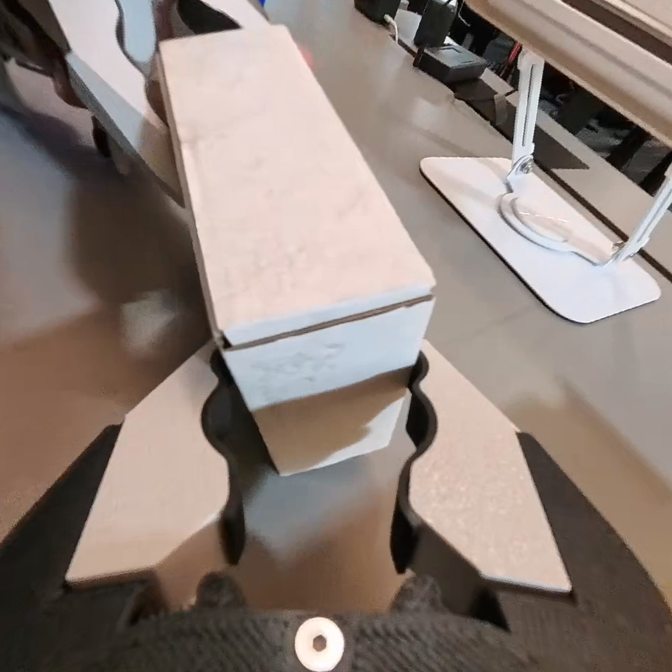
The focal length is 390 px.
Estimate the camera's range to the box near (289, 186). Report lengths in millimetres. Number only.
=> 115
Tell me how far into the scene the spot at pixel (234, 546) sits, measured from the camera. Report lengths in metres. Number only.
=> 0.07
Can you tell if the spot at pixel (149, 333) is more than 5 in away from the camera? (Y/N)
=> Y
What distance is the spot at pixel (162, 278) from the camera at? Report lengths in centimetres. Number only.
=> 22
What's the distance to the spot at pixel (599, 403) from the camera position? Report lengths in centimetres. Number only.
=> 27
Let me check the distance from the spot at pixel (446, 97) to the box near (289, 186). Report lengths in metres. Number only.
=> 0.57
